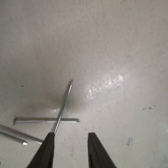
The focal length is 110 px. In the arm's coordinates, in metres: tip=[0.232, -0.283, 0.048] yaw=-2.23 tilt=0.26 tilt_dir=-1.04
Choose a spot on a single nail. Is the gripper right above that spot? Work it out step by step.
Single nail: pixel (64, 104)
Going straight down, the gripper lands at: (71, 119)
Gap right in the picture: about -0.008 m
Gap up in the picture: about 0.018 m
Picture right, in the arm's axes = (cos(yaw), sin(yaw)) = (cos(-2.23), sin(-2.23)) = (-0.612, -0.790)
Picture up, in the arm's axes = (-sin(yaw), cos(yaw)) = (0.790, -0.612)
Move = gap right * picture right + gap up * picture up = -0.008 * (-0.612, -0.790) + 0.018 * (0.790, -0.612) = (0.019, -0.005) m
New position = tip + move = (0.232, -0.283) + (0.019, -0.005) = (0.251, -0.288) m
Length of the move = sqrt(0.019^2 + (-0.005)^2) = 0.01965 m
Lined up (within 0.02 m)? 0.01965 < 0.02, so yes
